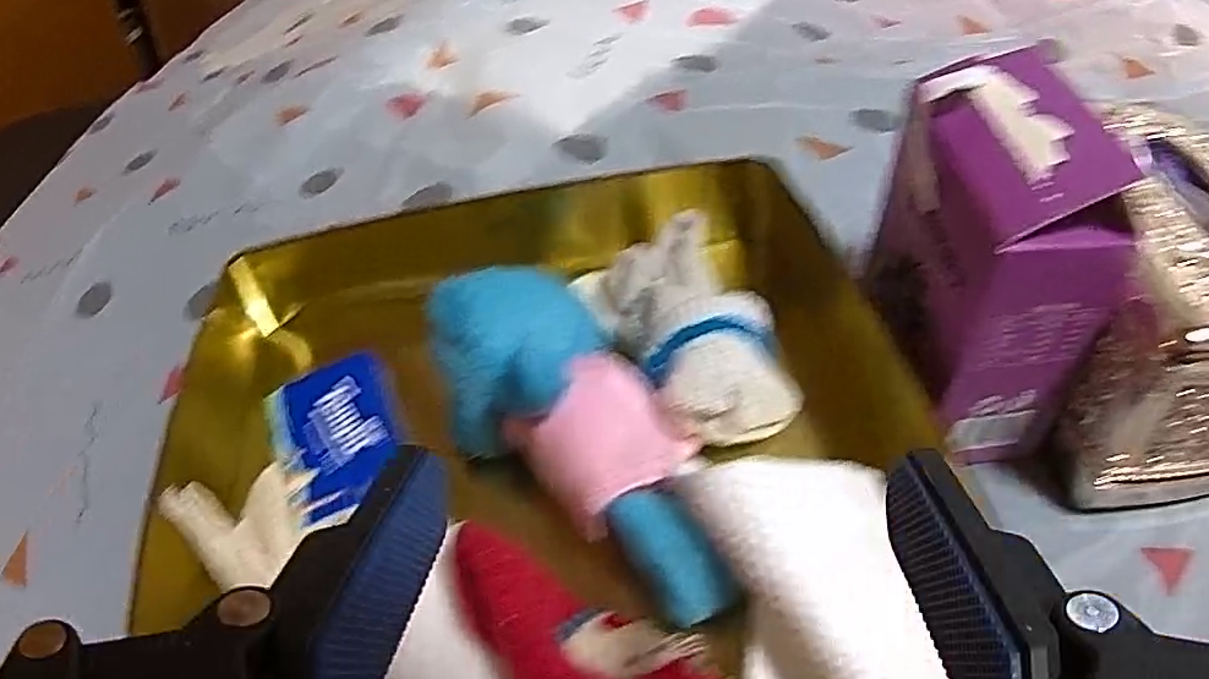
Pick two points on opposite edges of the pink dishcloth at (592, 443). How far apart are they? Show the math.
Real span ≈ 5.0 cm
Edge pixels: (543, 485), (652, 392)
Span in pixels = √((652 − 543)² + (485 − 392)²) = 143 px
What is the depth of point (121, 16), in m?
1.009
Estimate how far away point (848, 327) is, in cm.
29.9
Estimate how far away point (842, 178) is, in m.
0.444
